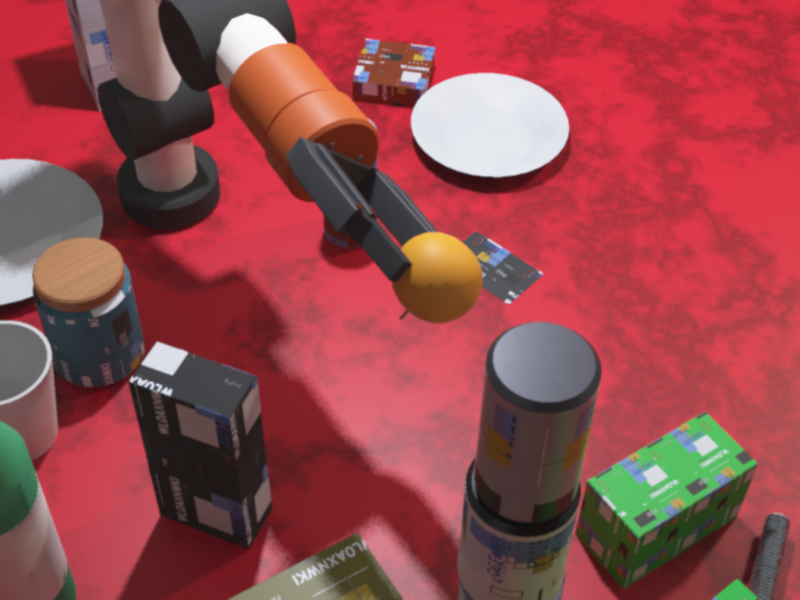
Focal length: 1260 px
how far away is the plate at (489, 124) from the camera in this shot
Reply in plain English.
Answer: I'd estimate 1.37 metres.
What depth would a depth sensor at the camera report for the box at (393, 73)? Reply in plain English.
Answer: Roughly 1.38 metres from the viewpoint.
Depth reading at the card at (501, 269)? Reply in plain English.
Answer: 1.23 metres.
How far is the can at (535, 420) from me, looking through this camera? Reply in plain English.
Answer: That's 0.70 metres.
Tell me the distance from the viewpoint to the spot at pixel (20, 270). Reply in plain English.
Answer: Maybe 1.21 metres.
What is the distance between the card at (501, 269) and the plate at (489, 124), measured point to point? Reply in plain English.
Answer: Somewhere around 0.21 metres.
